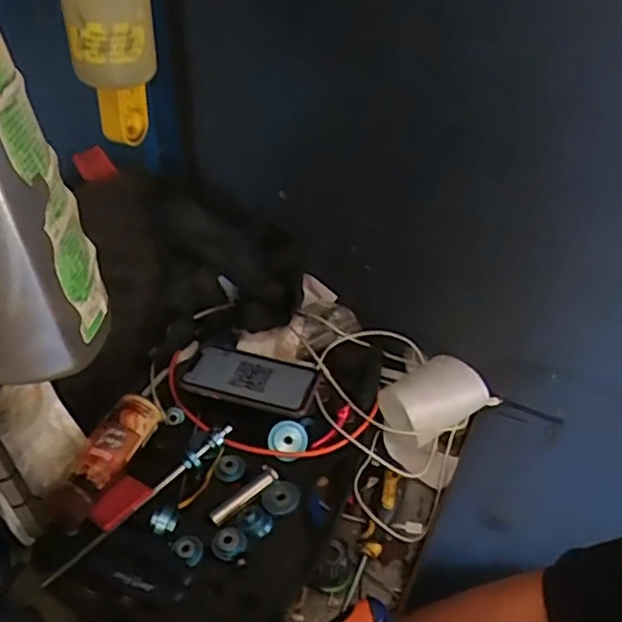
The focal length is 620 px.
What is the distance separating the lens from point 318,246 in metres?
0.767

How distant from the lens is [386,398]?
693 mm

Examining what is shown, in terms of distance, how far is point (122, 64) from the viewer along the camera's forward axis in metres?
0.294

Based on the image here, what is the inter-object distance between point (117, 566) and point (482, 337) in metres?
0.489

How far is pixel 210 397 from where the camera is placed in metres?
0.684

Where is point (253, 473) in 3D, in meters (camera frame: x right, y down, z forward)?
(-0.061, 0.172, 0.658)

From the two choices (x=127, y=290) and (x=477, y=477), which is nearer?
(x=127, y=290)

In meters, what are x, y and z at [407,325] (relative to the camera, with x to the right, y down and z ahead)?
(0.126, 0.019, 0.813)

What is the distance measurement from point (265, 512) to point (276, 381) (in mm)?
153

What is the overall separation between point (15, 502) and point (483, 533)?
0.662 metres

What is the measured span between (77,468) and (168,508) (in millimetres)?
94

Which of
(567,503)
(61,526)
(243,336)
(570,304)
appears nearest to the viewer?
(61,526)

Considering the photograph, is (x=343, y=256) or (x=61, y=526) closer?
(x=61, y=526)

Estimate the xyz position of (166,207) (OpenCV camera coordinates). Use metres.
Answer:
(-0.152, -0.108, 0.653)

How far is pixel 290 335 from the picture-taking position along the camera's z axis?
0.747 metres

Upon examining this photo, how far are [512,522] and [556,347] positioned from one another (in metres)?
0.309

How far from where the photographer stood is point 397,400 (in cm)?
68.2

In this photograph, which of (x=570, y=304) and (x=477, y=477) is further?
(x=477, y=477)

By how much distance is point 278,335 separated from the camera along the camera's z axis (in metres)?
0.746

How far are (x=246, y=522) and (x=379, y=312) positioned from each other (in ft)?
1.094

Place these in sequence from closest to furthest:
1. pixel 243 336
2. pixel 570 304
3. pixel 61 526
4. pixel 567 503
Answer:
pixel 61 526
pixel 570 304
pixel 243 336
pixel 567 503

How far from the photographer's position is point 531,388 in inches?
30.36

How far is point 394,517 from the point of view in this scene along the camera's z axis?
66.6 cm
